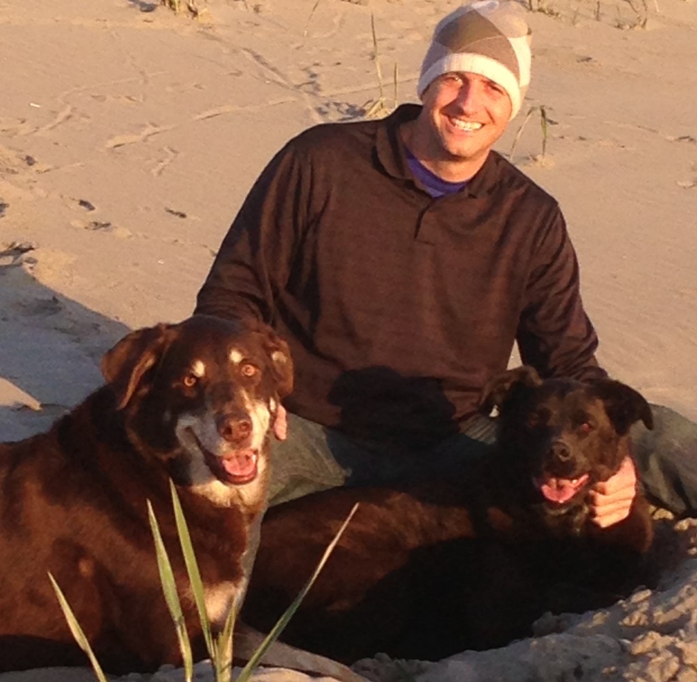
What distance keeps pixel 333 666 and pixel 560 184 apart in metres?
6.41

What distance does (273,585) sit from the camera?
15.2 feet

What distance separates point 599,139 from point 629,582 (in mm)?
6437

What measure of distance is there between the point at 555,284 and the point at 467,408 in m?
0.63

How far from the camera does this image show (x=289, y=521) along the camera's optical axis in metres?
4.80

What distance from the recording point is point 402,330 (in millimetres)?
5070

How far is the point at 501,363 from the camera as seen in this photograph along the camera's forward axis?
5.35m

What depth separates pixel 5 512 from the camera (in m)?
3.86

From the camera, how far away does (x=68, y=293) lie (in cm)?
702

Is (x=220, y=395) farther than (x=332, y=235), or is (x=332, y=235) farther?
(x=332, y=235)

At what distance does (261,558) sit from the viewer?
4.70m

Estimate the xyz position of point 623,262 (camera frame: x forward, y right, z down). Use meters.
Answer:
(8.44, 1.81, -0.52)

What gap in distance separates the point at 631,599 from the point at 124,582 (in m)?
1.64

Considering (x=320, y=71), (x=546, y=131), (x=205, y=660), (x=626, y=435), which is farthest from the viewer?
(x=320, y=71)

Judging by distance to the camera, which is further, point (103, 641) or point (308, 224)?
point (308, 224)

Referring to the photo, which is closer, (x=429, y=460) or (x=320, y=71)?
(x=429, y=460)

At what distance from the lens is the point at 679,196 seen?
9.54m

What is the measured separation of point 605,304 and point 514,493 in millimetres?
3078

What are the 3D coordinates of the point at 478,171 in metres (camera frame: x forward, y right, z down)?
(5.11, 0.52, -0.68)

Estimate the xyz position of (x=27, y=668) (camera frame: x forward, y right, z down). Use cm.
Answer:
(383, -96, 98)

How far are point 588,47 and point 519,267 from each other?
30.1 ft

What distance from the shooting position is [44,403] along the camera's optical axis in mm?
5793

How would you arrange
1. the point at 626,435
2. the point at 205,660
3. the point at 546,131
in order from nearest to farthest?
1. the point at 205,660
2. the point at 626,435
3. the point at 546,131
